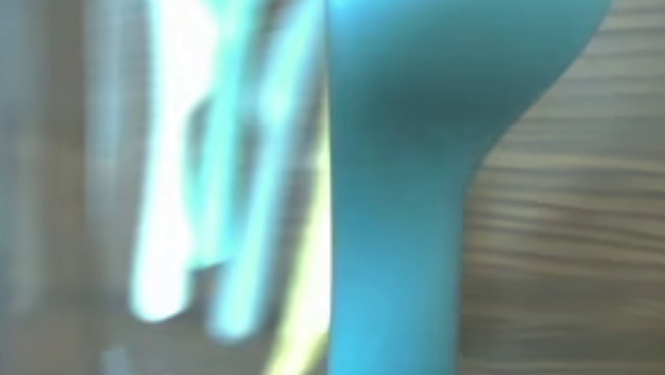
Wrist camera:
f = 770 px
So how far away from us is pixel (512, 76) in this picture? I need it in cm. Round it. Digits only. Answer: 9
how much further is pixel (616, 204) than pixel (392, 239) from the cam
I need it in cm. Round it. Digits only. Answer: 23
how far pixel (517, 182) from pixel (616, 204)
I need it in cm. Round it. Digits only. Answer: 4
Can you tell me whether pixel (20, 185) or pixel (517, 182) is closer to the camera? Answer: pixel (517, 182)
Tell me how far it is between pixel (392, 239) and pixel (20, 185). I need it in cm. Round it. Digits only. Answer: 34
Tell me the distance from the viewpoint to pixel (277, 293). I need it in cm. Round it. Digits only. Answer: 35
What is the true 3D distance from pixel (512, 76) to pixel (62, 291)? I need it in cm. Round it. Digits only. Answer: 34
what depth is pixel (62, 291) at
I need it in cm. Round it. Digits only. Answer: 39
